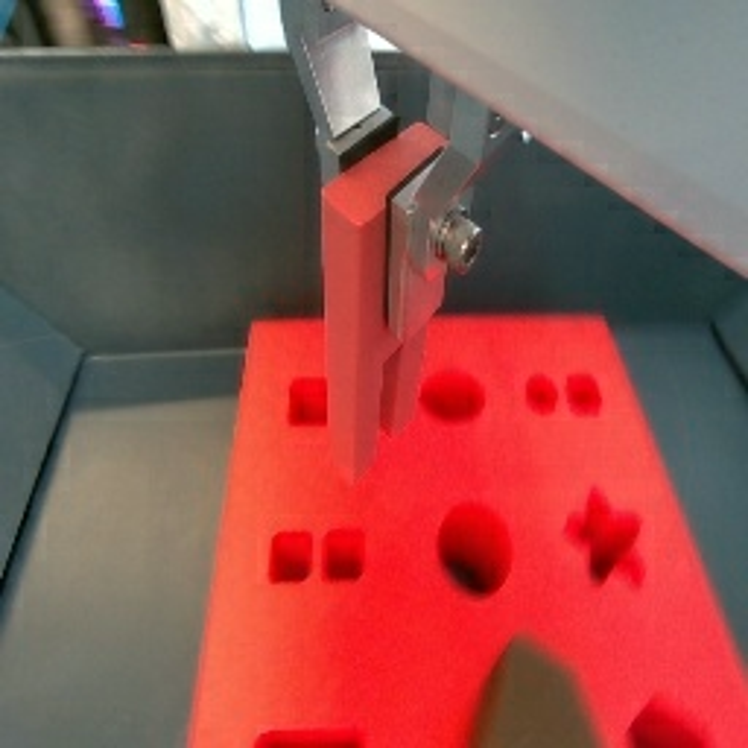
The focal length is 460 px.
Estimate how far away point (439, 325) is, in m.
0.29
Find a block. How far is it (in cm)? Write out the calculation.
Position in the image: (527, 492)
Endpoints: (220, 531), (688, 531)
Size in pixels = 688 - 220 = 468 px
Physical size ≈ 23.0 cm
Depth = focal length * physical size / size in pixels = 460 * 23.0 / 468 = 22.6 cm
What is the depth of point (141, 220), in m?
0.30
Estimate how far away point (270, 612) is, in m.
0.20
